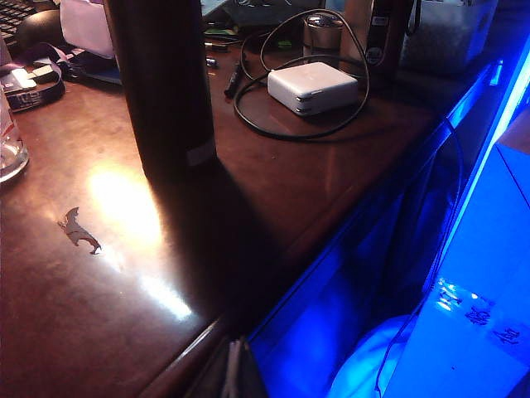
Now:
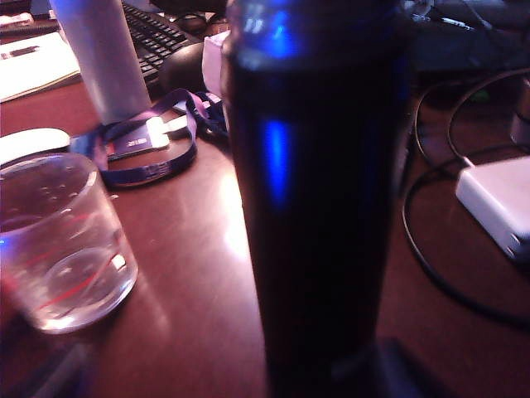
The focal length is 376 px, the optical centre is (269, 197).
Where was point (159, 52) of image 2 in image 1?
[11, 22]
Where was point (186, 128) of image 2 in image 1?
[52, 71]
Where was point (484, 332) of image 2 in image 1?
[282, 146]
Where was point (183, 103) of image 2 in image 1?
[44, 58]
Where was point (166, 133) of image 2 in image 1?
[32, 79]
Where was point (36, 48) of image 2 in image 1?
out of view
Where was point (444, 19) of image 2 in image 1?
[262, 2]
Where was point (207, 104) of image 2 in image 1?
[69, 55]
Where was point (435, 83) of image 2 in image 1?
[253, 35]
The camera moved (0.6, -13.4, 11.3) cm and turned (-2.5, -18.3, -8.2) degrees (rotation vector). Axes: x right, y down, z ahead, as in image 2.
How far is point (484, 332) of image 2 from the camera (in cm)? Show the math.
Same point in image 1: (282, 146)
Lens distortion: small
Without the rotation = (282, 146) rotated by (2.5, 18.3, 8.2) degrees = (417, 137)
Parallax in y = 137 - 332 = -195 px
Pixels from centre = 137 - 197 = -60 px
Depth = (focal length * move down - pixels from centre * move ahead) / parallax = (376 * (-13.4) - (-60) * 11.3) / (-195) = (-5038.4 - (-678)) / (-195) = -4360.4 / (-195) = 22.4 cm
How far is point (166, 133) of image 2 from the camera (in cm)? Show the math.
Same point in image 1: (32, 79)
Lens distortion: small
Without the rotation = (32, 79) rotated by (2.5, 18.3, 8.2) degrees = (191, 55)
Parallax in y = 55 - 133 = -78 px
Pixels from centre = 55 - 197 = -142 px
Depth = (focal length * move down - pixels from centre * move ahead) / parallax = (376 * (-13.4) - (-142) * 11.3) / (-78) = (-5038.4 - (-1604.6)) / (-78) = -3433.8 / (-78) = 44.0 cm
